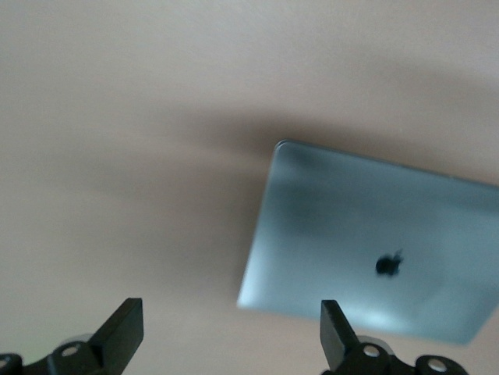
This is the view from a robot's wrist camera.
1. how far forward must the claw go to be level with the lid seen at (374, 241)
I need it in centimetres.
15.9 centimetres from the fingertips.
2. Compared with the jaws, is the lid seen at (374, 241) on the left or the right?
I'm going with right.
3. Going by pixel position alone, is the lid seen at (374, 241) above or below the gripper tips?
In the image, the lid seen at (374, 241) is above the gripper tips.
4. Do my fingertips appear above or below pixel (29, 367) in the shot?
The fingertips appear above pixel (29, 367) in the shot.
